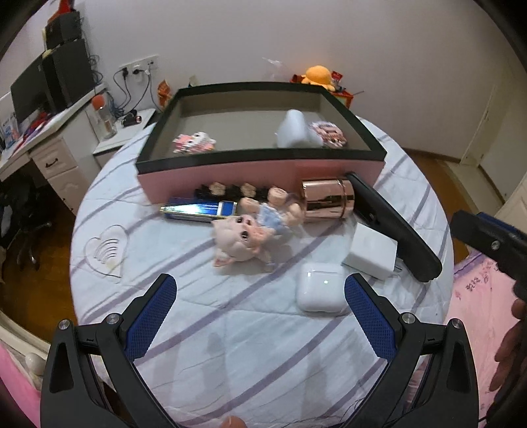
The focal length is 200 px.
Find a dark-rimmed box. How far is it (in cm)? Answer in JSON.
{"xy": [242, 115], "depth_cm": 33.5}
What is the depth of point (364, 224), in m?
0.201
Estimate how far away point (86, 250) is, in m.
0.169
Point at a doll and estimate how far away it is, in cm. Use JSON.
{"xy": [240, 236], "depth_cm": 16.0}
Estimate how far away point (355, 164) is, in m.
0.202
